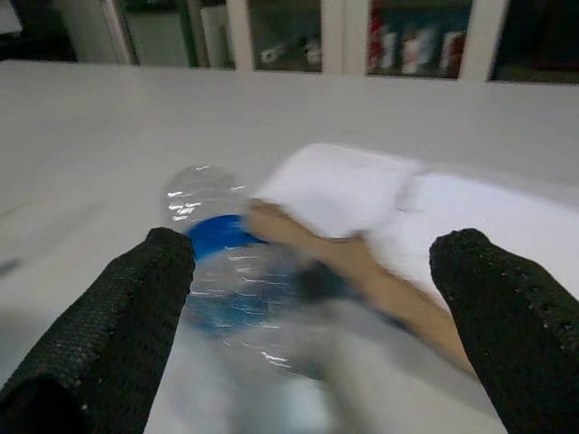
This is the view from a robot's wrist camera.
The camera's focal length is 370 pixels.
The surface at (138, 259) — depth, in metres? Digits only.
0.079
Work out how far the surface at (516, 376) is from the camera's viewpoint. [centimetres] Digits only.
6.8
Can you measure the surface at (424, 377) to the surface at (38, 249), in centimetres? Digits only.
24.1
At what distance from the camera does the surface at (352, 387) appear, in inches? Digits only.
6.0
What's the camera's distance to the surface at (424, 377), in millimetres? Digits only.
154
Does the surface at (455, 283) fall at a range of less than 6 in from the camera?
Yes
